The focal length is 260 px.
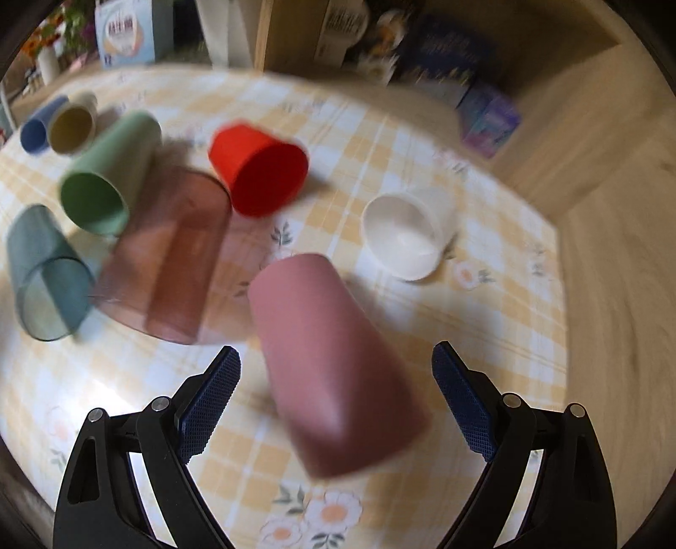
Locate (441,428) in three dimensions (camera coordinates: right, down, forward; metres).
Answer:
(0.079, 0.108, 0.157)

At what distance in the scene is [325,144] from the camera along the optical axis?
0.25 m

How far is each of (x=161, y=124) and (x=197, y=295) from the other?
0.746ft

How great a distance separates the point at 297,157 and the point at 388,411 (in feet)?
0.54

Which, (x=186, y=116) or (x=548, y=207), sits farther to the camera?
(x=548, y=207)

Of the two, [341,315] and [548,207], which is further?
[548,207]

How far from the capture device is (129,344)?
130 mm

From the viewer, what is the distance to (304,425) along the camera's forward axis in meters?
0.09

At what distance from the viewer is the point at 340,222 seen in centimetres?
20.8

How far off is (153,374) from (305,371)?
0.11 meters

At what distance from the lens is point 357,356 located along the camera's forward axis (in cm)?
10.1

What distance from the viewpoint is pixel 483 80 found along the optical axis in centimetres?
35.0

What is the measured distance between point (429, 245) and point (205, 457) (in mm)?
218

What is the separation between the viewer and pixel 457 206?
0.26m

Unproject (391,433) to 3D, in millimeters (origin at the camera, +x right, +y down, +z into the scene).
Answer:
(23, 60, 88)

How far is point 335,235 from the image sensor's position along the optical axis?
0.20 m

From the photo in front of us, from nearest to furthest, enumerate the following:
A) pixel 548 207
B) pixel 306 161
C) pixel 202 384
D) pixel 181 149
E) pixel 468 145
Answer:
pixel 202 384
pixel 306 161
pixel 181 149
pixel 548 207
pixel 468 145

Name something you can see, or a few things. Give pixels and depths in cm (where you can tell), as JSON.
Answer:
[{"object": "teal cup", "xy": [47, 275]}, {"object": "white cup", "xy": [406, 237], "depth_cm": 20.2}, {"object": "green cup", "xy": [106, 173]}, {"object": "translucent red cup", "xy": [169, 258]}, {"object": "pink cup", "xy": [334, 363], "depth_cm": 9.8}]
